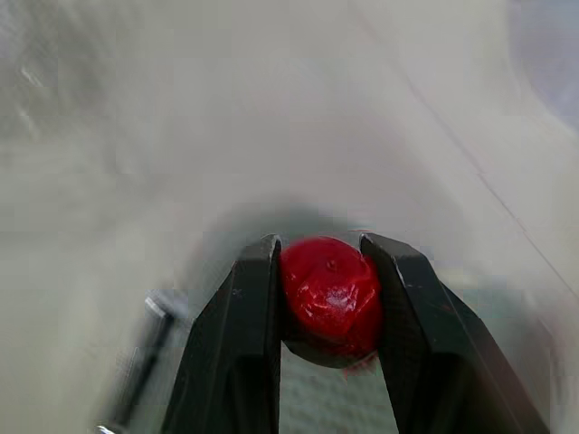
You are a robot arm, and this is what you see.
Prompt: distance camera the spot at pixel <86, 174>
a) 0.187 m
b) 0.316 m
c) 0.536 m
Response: a

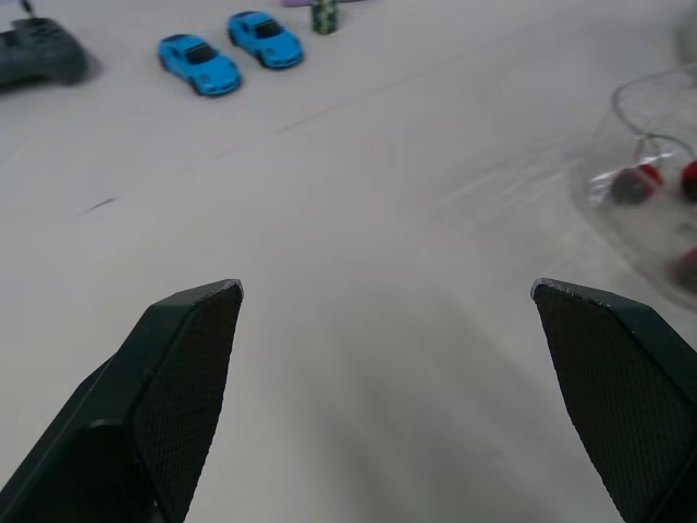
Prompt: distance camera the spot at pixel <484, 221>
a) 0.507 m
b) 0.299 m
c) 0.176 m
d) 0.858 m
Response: b

